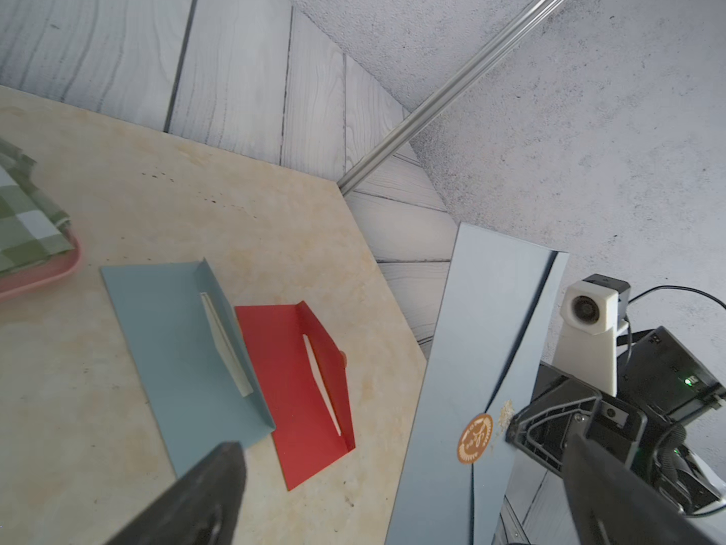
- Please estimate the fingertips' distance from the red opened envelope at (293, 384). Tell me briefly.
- It's 0.408 m.
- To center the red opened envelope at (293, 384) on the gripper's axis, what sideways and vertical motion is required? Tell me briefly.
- Shift 0.140 m to the left and 0.263 m down.
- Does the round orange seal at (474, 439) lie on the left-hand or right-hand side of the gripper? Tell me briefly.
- For the round orange seal at (474, 439), it's right.
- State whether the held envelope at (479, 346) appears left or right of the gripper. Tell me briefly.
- Should be right.
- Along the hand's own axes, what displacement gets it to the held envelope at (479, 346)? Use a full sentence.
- The gripper should go 0.043 m to the right, 0.030 m down and 0.076 m forward.
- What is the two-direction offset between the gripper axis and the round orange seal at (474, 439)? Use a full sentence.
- Move the gripper 0.044 m to the right and 0.084 m down.
